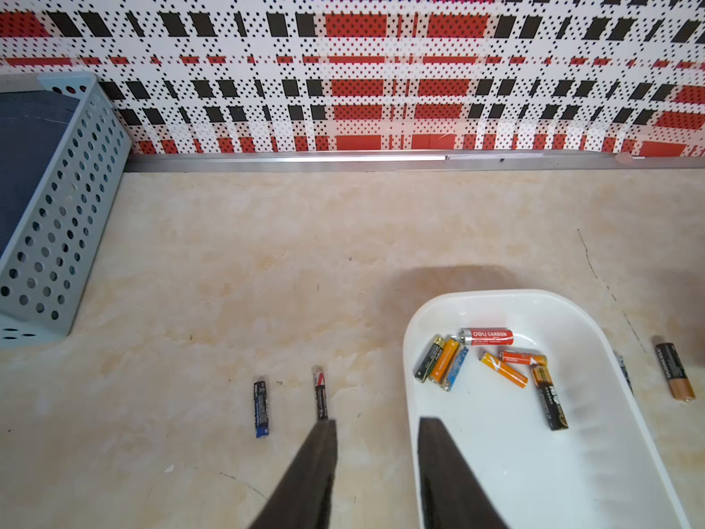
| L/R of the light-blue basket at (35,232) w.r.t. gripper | Left |
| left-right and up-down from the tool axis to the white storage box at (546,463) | Right: 144 mm, down: 167 mm |
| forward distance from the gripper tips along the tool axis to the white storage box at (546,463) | 93 mm |
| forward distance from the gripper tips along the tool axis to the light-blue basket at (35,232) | 187 mm |
